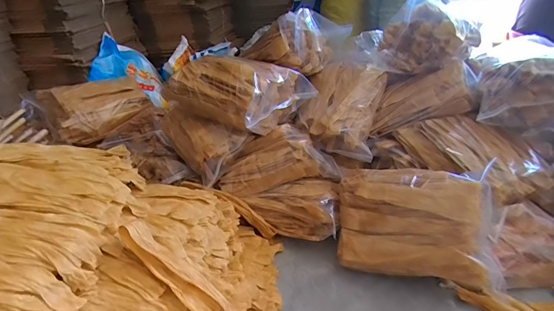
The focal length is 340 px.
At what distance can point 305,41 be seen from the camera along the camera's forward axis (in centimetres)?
136.5

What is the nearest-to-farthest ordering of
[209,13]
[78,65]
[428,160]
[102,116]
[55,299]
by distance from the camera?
1. [55,299]
2. [428,160]
3. [102,116]
4. [78,65]
5. [209,13]

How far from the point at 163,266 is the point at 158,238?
0.093 meters

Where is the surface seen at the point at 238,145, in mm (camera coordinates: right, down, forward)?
(-144, -38, 1259)

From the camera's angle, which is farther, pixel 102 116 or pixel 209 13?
pixel 209 13

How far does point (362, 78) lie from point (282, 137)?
15.44 inches

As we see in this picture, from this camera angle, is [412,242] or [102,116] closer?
[412,242]

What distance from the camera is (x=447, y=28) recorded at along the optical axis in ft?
4.076

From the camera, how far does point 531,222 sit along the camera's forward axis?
1.000 metres

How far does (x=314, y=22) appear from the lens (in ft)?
4.567

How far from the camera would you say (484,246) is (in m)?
0.961

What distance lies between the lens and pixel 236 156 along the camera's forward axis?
1.311m

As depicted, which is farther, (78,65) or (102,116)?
(78,65)

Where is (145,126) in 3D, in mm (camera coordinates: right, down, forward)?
(-545, -119, 1408)

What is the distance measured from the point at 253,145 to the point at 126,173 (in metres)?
0.469

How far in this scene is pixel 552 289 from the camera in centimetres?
92.6

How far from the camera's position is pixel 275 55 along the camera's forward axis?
4.412ft

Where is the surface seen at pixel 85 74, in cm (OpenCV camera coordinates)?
(-89.3, -37.8, 158.0)

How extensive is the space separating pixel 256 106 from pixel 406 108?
580 mm

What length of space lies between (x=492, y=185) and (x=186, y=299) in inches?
36.47

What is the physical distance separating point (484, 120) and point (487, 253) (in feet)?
1.740

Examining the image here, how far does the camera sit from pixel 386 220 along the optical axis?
0.986 metres

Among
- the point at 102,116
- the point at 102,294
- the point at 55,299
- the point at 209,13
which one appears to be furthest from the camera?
the point at 209,13
